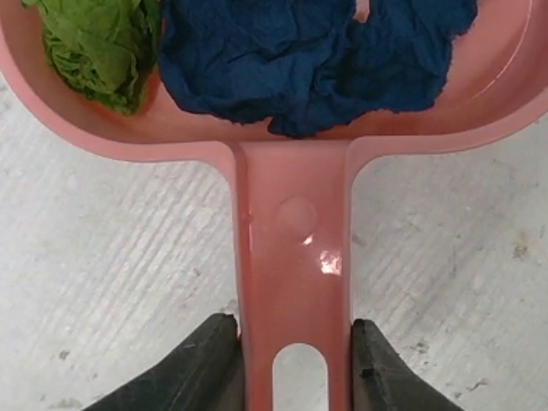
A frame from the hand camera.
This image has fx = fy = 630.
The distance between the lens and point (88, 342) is 25 cm.
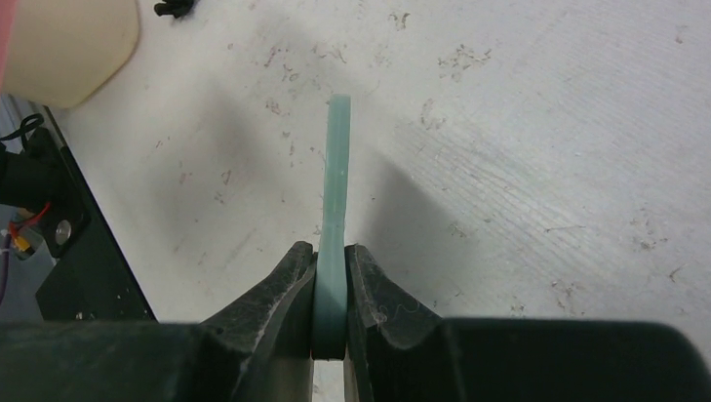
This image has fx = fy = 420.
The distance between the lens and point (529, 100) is 29 cm.
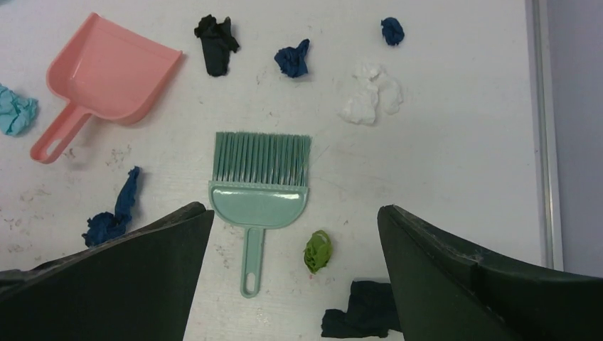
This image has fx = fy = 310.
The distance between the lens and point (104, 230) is 36 cm.
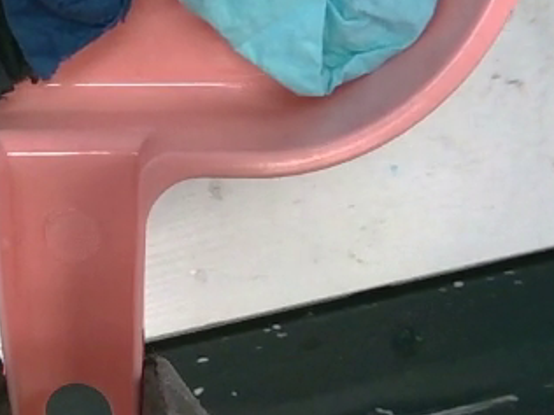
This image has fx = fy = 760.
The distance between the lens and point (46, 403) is 13 cm.
